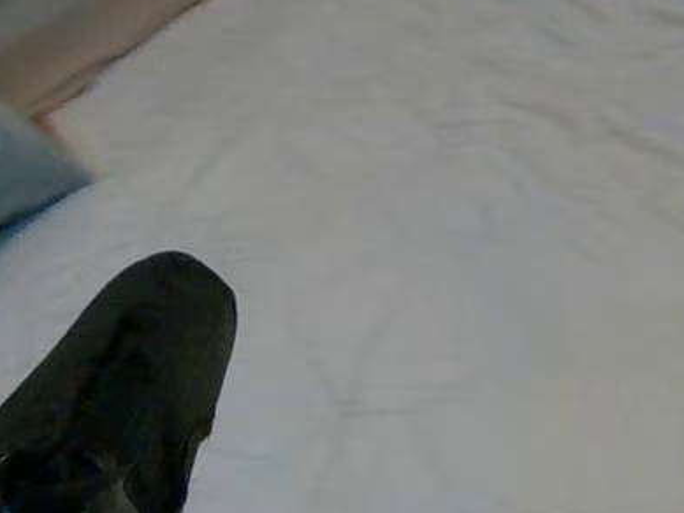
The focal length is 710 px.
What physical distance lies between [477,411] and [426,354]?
0.04 metres

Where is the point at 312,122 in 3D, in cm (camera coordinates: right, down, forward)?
(-2.4, -10.9, 59.2)

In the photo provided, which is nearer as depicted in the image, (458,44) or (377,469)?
(377,469)

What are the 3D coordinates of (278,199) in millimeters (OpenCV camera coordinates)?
(-43, -39, 504)

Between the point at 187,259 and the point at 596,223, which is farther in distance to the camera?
the point at 596,223

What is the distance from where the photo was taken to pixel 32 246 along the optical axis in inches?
20.50

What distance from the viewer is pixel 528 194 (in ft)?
1.45

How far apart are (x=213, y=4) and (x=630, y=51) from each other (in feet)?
1.78

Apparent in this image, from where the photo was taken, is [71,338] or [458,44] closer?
[71,338]

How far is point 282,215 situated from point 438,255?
0.402ft

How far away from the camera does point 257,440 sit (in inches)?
13.13

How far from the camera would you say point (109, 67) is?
81.5cm

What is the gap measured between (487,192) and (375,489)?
0.22 metres

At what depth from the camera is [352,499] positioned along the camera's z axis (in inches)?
11.72

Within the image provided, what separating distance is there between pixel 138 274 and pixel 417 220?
1.191ft

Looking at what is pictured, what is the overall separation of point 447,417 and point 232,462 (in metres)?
0.10

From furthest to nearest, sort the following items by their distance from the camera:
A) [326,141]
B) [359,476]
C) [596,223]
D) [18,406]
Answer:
[326,141] → [596,223] → [359,476] → [18,406]

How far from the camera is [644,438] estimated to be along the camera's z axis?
284 mm

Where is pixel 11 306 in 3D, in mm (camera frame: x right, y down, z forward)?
(-202, 31, 467)

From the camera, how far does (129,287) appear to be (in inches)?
3.46

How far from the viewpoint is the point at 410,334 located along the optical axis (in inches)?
14.39

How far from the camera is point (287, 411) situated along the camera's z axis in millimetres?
343

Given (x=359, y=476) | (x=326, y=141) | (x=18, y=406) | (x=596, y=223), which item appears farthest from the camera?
(x=326, y=141)
